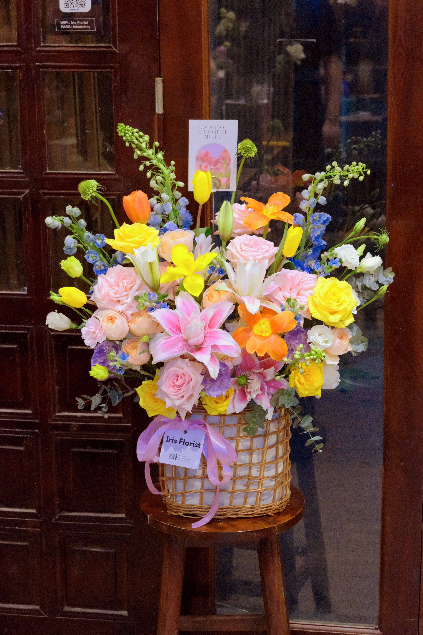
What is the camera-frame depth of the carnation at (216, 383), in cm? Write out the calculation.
Opposite edges: (219, 361), (219, 396)
Physical size across the line of sight ≈ 6.7 cm
Size in pixels = 396 - 361 = 35 px
Focal length ≈ 1320 px
Distance from the camera = focal length * physical size / size in pixels = 1320 * 6.7 / 35 = 252.7 cm
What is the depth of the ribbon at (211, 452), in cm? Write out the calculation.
Opposite edges: (139, 435), (219, 504)
Physical size across the line of sight ≈ 19.9 cm
Size in pixels = sqrt((219 - 139)^2 + (504 - 435)^2) = 106 px
Distance from the camera = focal length * physical size / size in pixels = 1320 * 19.9 / 106 = 247.8 cm
